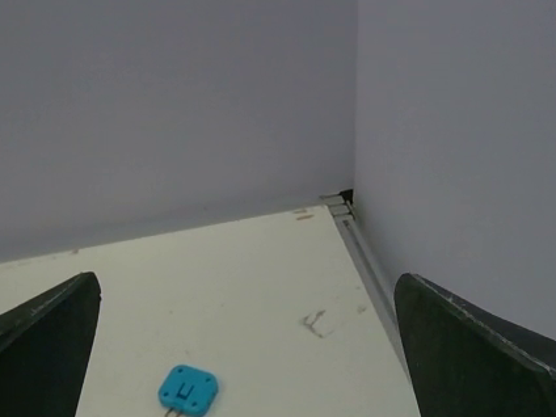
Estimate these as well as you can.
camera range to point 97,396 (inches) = 24.9
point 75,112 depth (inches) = 30.4
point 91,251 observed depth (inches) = 34.0
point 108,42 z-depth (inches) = 28.6
